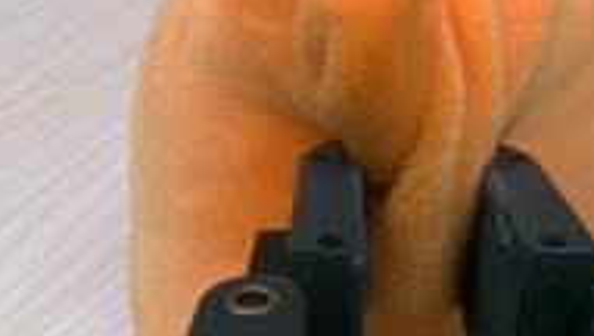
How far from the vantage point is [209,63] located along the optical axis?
0.335 ft

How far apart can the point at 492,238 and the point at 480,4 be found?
0.032 m

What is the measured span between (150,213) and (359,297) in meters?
0.056

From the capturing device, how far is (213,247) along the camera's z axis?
0.112 meters

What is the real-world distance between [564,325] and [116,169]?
0.196m

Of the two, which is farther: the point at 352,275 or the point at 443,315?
the point at 443,315

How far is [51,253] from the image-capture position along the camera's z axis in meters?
0.223

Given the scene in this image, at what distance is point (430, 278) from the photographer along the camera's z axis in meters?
0.095

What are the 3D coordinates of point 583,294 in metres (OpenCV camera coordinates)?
(0.032, 0.014, 0.073)

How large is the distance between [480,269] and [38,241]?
0.582 feet

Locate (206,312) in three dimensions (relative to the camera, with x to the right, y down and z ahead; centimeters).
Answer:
(-0.9, 1.5, 7.0)

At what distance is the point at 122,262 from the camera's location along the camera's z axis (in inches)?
8.48

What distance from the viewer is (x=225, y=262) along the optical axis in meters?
0.113

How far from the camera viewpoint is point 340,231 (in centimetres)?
8.0

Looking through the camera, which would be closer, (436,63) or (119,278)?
(436,63)

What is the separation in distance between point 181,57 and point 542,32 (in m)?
0.055

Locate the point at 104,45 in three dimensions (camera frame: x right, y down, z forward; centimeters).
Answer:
(-8.2, -5.3, 29.8)

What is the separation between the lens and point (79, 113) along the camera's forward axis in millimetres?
269

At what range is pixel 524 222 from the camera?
78mm

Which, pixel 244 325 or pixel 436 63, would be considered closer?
pixel 244 325

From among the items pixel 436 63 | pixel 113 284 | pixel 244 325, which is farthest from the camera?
pixel 113 284

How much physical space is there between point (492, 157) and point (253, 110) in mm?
36

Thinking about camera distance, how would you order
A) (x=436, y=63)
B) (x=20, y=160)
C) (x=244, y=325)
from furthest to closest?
(x=20, y=160) → (x=436, y=63) → (x=244, y=325)
